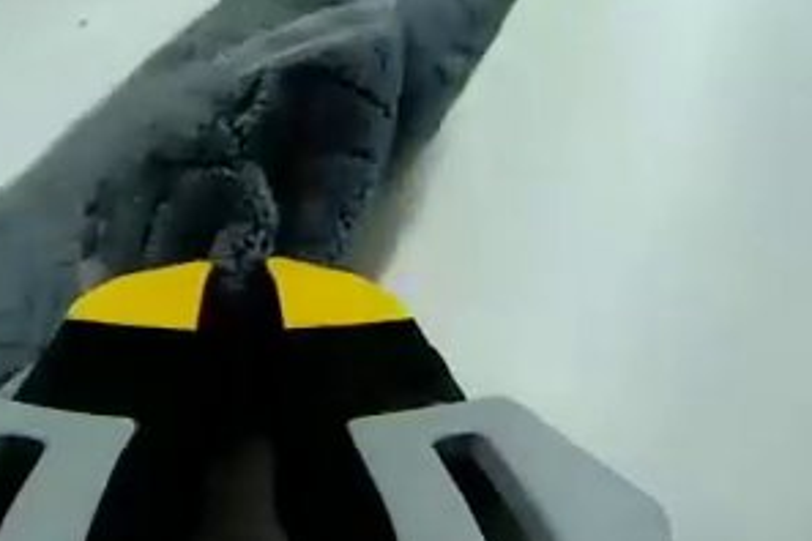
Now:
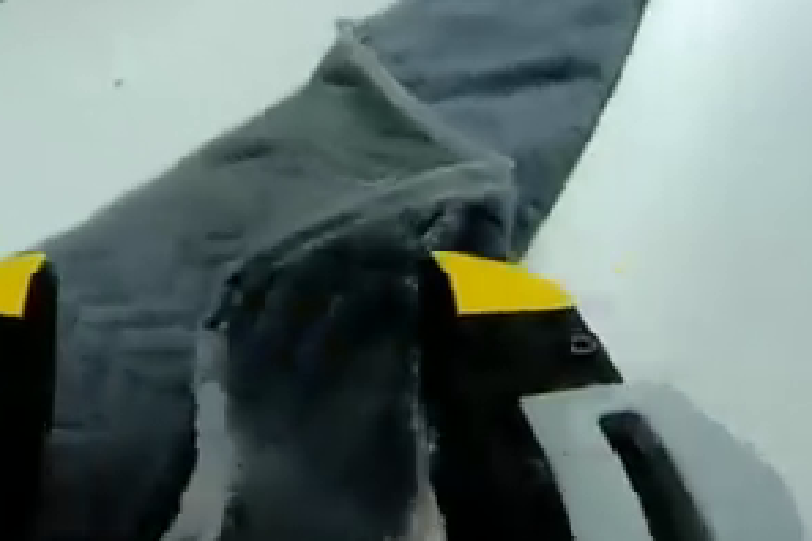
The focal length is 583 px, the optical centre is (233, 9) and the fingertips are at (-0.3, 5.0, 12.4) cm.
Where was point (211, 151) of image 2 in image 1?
[155, 60]
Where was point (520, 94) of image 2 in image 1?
out of view
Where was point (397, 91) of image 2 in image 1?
out of view
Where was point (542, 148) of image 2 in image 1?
out of view
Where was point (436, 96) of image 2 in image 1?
out of view
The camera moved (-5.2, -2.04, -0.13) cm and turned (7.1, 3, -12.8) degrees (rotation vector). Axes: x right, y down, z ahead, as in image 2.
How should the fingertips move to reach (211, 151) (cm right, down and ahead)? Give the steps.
Match in image 1: (155, 60)
Lens distortion: small
Corrected for the turn = (155, 60) rotated by (-7.1, -3, 12.8) degrees = (104, 111)
Disparity in x = 104 - 211 = -107 px
Pixels from centre = 104 - 233 = -129 px
Depth = (focal length * move right - pixels from centre * move ahead) / disparity = (583 * (-5.2) - (-129) * (-0.13)) / (-107) = (-3031.6 - 16.77) / (-107) = -3048.37 / (-107) = 28.5 cm
Right of the camera: about -1.1 cm
Down from the camera: about 7.1 cm
Offset = (right, down, depth) - fingertips = (-1.1, 7.1, 28.5) - (-0.3, 5.0, 12.4) = (-0.8, 2.1, 16.1) cm
Between the fingers? no
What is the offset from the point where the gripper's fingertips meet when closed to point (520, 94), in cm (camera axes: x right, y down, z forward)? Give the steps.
Match in image 1: out of view, so can't triangulate
Estimated depth: about 24.2 cm
Right of the camera: about 13.2 cm
Down from the camera: about 3.9 cm
Offset = (right, down, depth) - fingertips = (13.2, 3.9, 24.2) - (-0.3, 5.0, 12.4) = (13.5, -1.1, 11.8) cm
Between the fingers? no
